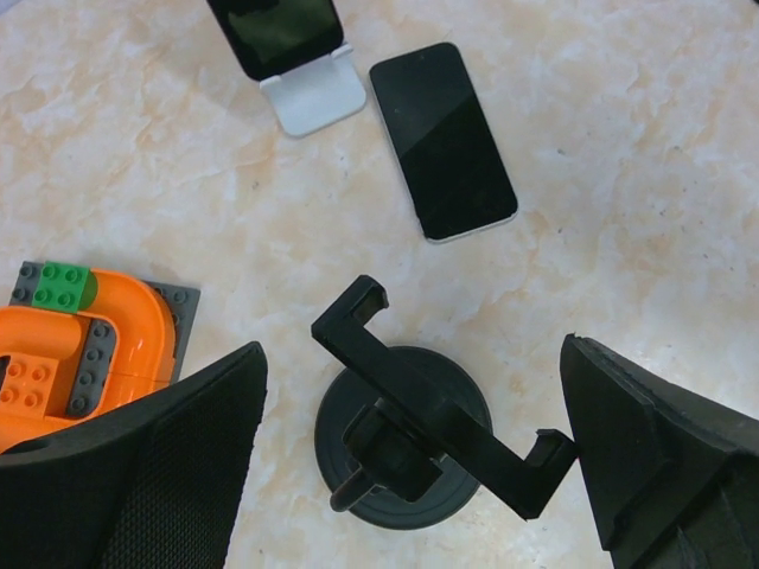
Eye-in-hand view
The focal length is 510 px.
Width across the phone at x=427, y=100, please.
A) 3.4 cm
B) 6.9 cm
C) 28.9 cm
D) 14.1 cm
B)
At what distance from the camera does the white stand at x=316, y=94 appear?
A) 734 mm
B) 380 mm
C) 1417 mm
B)
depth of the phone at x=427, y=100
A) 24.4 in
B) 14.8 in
B)
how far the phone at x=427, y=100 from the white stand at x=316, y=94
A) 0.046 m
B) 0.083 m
B)
